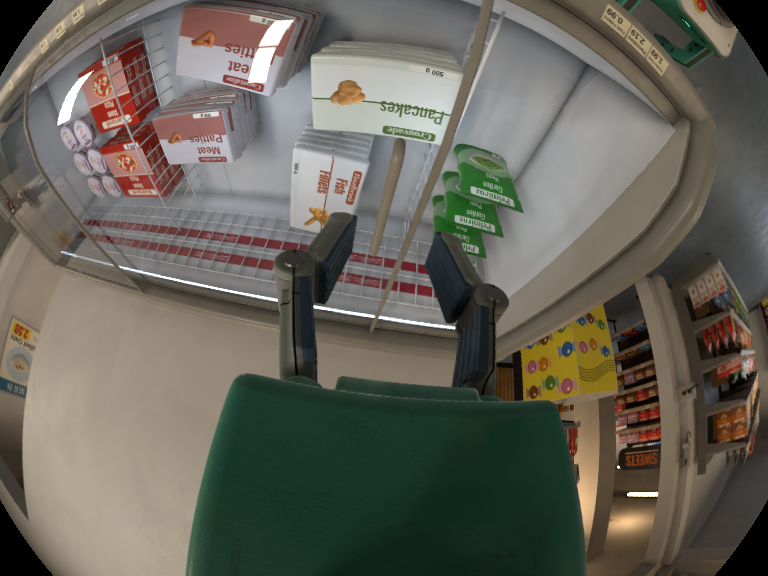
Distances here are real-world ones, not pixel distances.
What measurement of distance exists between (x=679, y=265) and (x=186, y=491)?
3224 millimetres

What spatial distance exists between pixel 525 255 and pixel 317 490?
70.6 cm

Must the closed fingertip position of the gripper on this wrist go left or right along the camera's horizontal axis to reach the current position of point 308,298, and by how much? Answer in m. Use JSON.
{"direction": "left", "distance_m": 0.027}

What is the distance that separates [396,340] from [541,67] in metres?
0.79

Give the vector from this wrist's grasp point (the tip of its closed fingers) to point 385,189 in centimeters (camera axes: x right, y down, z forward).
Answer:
(-0.3, -8.0, 12.3)

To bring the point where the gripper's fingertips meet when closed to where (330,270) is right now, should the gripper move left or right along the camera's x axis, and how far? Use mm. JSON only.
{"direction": "left", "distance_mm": 24}

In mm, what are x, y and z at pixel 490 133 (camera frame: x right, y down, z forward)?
(278, -403, 569)

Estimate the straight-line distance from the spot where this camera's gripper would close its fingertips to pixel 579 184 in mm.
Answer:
541

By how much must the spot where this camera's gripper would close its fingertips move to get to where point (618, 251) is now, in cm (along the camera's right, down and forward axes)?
(39.6, -4.5, 19.7)

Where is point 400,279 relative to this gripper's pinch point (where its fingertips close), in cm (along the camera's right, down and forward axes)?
(4.4, -0.8, 65.1)

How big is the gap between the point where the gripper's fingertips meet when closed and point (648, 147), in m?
0.49

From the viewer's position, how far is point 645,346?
1.49 meters

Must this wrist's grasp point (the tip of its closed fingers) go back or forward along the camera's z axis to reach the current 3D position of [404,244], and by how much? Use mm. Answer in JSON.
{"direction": "forward", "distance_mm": 236}

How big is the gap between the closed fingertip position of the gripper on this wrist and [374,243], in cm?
20.1

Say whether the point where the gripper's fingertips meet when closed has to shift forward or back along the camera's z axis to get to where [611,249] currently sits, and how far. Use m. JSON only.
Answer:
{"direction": "forward", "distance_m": 0.212}

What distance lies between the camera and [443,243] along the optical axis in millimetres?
120

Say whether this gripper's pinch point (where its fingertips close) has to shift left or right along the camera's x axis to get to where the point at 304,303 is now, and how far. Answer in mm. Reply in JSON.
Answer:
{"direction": "left", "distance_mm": 28}

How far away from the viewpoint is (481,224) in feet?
2.10

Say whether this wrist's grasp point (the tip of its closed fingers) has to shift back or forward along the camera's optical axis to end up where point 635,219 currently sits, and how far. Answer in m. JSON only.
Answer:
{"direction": "forward", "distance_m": 0.156}

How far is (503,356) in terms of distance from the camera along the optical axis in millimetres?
700
